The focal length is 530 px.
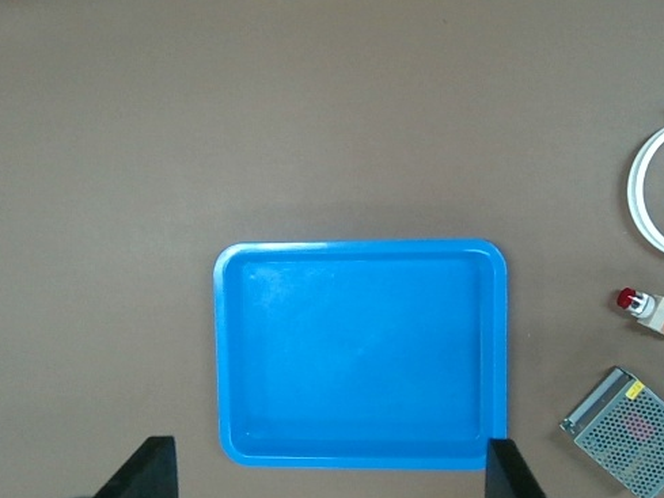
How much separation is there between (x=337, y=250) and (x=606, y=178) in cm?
32.1

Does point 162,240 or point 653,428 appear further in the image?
point 162,240

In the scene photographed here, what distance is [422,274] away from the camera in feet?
2.018

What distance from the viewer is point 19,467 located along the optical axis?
687mm

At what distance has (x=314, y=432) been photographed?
0.635 metres

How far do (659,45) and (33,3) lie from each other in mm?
745

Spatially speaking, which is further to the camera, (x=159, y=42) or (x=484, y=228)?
(x=159, y=42)

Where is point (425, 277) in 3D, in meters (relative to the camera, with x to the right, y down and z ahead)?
(0.111, 0.034, 0.615)

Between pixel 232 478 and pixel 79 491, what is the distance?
0.203m

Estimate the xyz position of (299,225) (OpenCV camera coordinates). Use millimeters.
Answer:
(-38, -27, 636)

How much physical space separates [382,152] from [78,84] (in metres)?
0.383

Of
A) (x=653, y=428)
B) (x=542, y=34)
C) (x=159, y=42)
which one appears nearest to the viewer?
(x=653, y=428)

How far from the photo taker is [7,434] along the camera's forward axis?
68.9cm

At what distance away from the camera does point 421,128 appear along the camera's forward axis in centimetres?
61.6

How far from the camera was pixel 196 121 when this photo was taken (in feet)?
2.134

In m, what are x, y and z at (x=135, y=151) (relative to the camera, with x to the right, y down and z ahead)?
(-0.239, -0.119, 0.661)

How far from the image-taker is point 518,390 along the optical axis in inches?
23.84

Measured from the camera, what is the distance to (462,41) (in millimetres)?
609

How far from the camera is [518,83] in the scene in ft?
1.972

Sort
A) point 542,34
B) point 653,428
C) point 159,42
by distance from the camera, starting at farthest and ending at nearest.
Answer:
point 159,42
point 542,34
point 653,428

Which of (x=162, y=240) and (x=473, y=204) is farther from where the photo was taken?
(x=162, y=240)

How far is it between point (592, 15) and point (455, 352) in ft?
1.371

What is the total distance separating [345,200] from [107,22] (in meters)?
0.362
